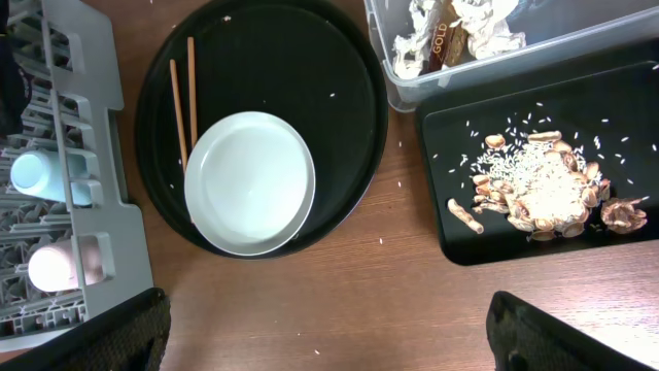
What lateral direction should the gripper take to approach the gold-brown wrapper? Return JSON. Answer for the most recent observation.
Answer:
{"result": "right"}
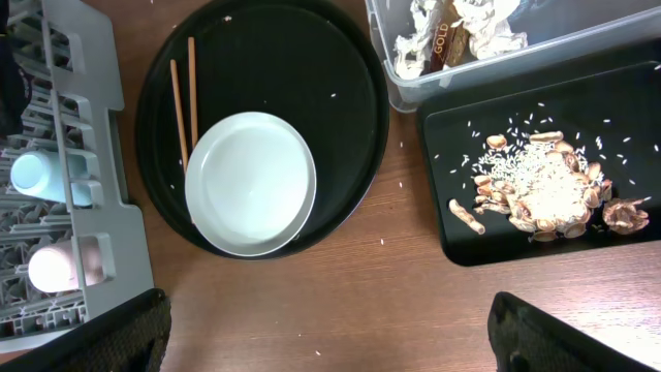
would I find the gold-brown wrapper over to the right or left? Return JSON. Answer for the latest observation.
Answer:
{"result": "right"}
